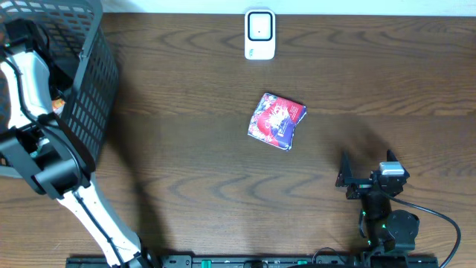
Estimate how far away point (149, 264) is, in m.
0.70
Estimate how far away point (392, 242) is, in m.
0.60
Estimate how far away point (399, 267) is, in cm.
63.1
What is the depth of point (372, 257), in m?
0.65
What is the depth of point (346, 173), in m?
0.71
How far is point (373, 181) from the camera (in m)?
0.70
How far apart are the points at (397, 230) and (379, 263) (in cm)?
8.9
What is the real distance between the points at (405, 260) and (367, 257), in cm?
7.1
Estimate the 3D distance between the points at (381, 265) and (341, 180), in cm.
17.5
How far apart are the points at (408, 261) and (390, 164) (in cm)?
20.9
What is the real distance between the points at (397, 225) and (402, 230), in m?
0.01
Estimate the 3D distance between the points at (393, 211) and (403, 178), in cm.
13.4
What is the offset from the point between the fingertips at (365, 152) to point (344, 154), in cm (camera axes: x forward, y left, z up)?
-1.4, 5.1, -0.4
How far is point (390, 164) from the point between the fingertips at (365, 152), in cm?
6.1
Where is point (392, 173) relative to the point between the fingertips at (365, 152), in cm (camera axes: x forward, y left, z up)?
-0.7, -5.7, -4.8
